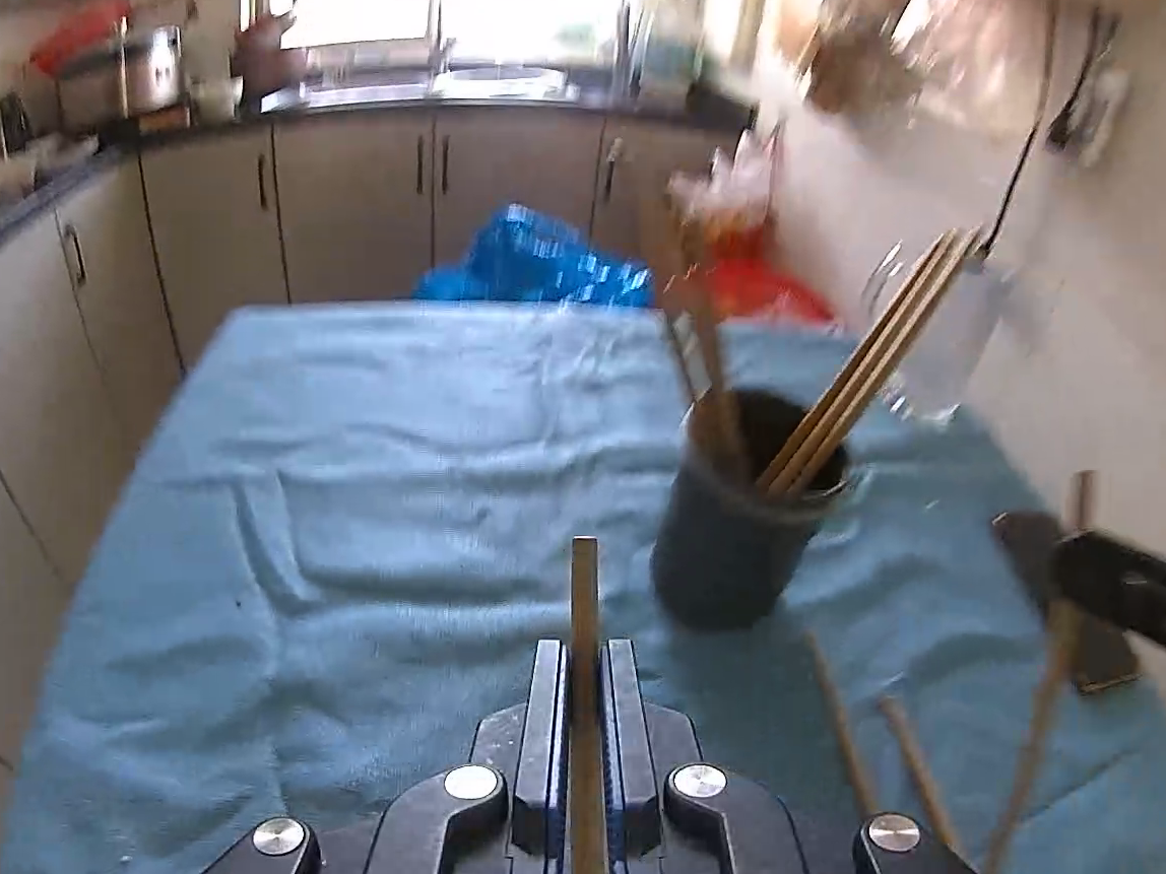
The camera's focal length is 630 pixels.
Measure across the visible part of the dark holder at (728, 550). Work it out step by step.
Physical size ≈ 12.5 cm
Opposite edges: (723, 629), (778, 395)
Size in the image = √((778 - 723)² + (629 - 395)²) = 240 px
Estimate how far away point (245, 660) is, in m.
0.266
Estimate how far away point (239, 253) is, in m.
1.250
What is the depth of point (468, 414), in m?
0.427
